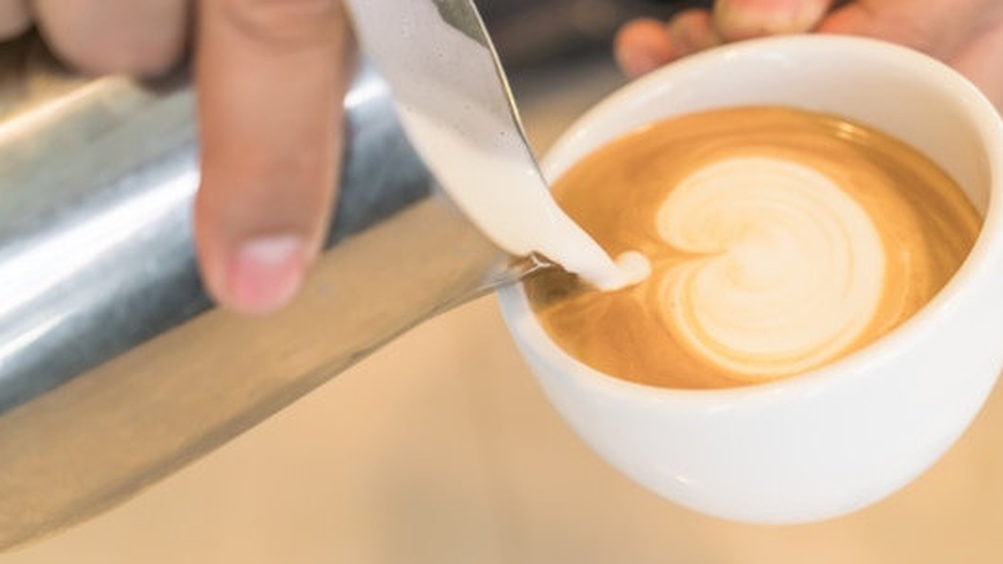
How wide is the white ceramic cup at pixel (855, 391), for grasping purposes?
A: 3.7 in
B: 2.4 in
A: 3.7 in
